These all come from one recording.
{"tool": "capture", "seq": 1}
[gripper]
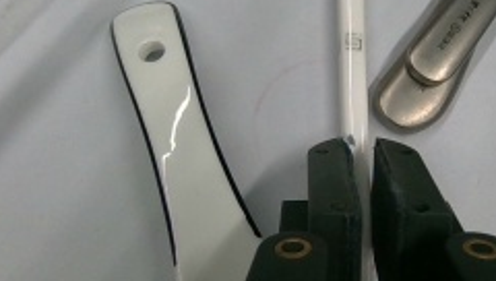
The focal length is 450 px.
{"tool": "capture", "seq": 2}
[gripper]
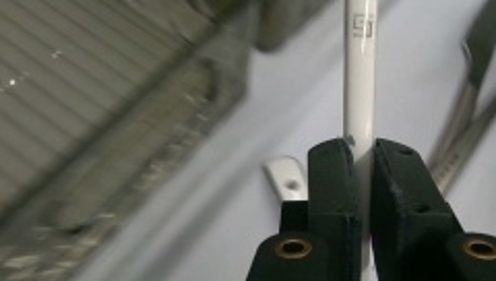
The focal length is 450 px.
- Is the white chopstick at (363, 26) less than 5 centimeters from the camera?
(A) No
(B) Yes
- (A) No
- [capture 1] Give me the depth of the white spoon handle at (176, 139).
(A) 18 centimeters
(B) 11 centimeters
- (B) 11 centimeters
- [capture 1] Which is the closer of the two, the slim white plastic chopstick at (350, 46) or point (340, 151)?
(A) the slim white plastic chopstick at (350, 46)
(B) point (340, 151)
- (B) point (340, 151)
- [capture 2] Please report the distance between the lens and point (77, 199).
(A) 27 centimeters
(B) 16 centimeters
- (B) 16 centimeters
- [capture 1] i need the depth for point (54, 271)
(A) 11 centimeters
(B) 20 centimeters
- (A) 11 centimeters
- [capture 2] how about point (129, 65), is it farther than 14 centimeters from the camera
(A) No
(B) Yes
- (B) Yes
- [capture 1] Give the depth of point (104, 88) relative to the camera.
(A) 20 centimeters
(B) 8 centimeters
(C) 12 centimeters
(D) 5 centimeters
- (C) 12 centimeters
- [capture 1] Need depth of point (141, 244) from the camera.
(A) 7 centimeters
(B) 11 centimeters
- (B) 11 centimeters
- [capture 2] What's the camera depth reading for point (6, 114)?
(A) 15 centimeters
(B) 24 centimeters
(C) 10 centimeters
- (B) 24 centimeters
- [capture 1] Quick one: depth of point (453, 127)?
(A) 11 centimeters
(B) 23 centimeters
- (A) 11 centimeters
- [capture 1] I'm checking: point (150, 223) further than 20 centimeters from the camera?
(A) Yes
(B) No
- (B) No
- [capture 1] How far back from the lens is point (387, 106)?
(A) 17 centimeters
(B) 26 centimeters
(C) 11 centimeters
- (C) 11 centimeters
